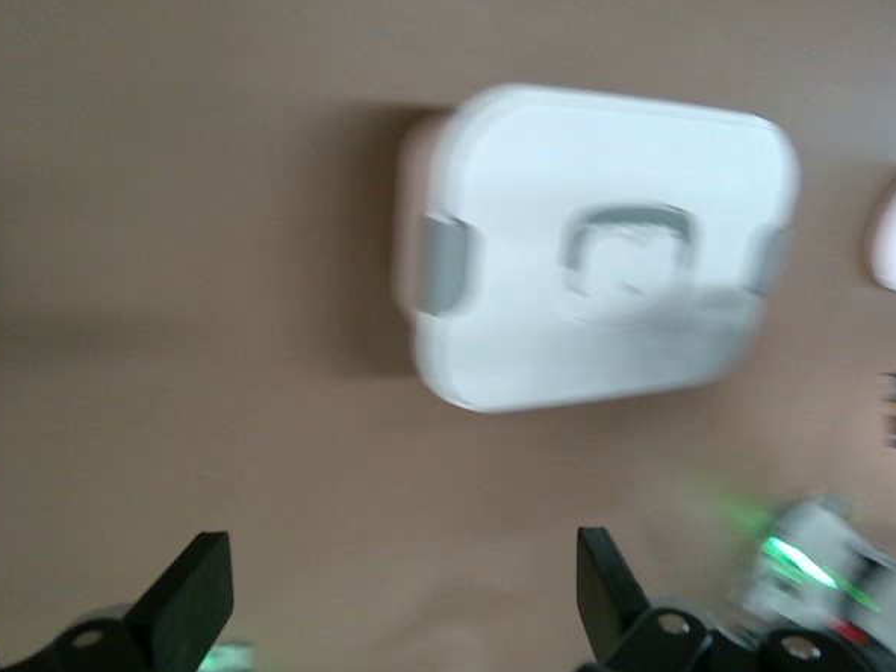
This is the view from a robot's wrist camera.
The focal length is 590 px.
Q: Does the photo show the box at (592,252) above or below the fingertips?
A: above
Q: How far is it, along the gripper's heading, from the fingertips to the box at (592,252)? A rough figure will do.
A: 11 in
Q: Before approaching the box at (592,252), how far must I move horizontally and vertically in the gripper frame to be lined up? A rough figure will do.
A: right 5 in, up 3 in
